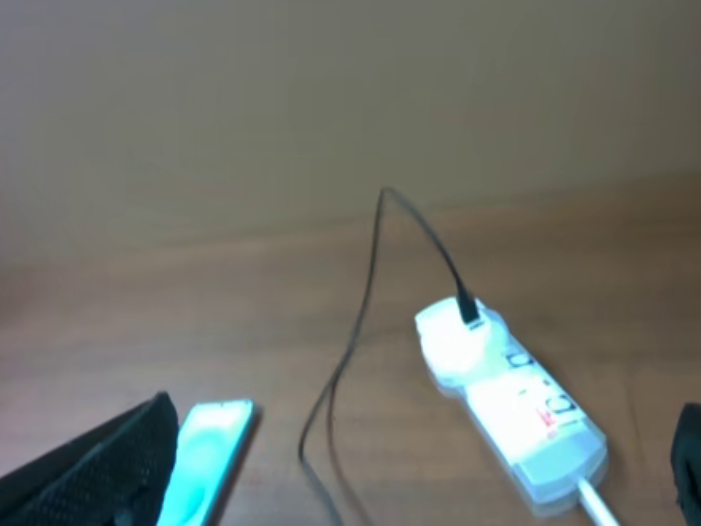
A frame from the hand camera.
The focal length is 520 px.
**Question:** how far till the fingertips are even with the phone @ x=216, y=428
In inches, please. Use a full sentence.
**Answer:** Along the tool axis, the phone @ x=216, y=428 sits beyond the tool tip by 10.8 inches.

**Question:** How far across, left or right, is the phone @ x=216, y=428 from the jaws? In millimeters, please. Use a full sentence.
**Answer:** Compared with the fingertips, the phone @ x=216, y=428 sits off to the side by 189 millimeters to the left.

